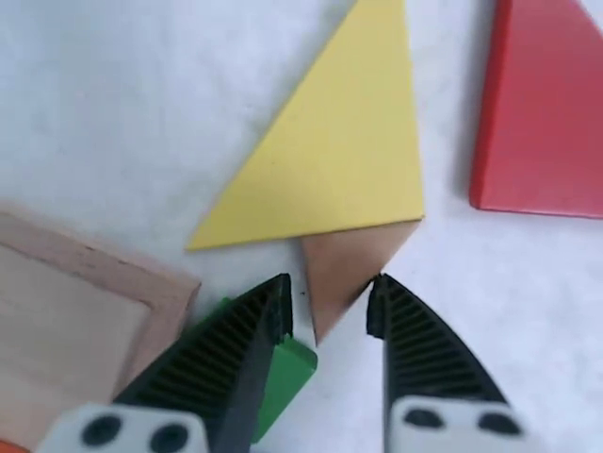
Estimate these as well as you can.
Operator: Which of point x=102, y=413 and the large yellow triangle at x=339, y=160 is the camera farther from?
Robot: the large yellow triangle at x=339, y=160
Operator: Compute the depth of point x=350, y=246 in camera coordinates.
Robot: 12.8 centimeters
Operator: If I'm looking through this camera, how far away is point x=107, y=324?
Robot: 14.4 centimeters
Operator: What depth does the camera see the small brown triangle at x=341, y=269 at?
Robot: 13.0 centimeters
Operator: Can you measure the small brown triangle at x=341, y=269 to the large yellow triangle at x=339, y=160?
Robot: 3.3 centimeters
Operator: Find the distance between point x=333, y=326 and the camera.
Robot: 13.5 centimeters
